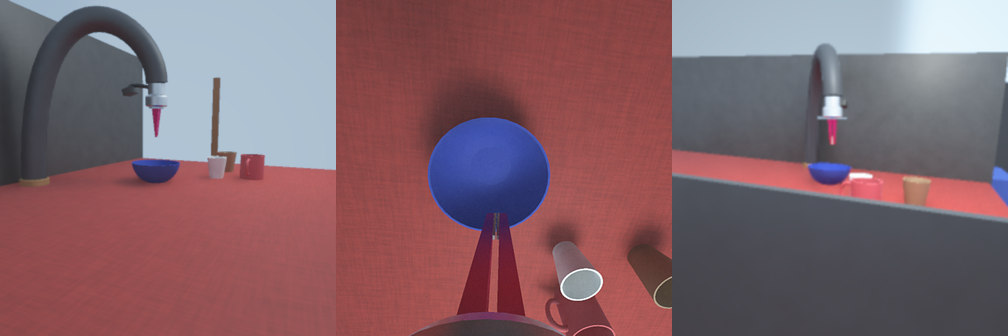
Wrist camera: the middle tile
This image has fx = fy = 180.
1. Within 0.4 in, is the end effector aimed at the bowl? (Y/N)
N.
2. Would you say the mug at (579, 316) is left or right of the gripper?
Right.
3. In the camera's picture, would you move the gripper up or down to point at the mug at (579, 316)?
Down.
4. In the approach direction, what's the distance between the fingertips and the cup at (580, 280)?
Approximately 4.3 in.
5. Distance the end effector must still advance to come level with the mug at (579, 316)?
Approximately 3.4 in.
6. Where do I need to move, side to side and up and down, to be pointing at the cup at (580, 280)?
Right 6.0 in, down 8.6 in.
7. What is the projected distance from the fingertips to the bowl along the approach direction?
Approximately 5.8 in.
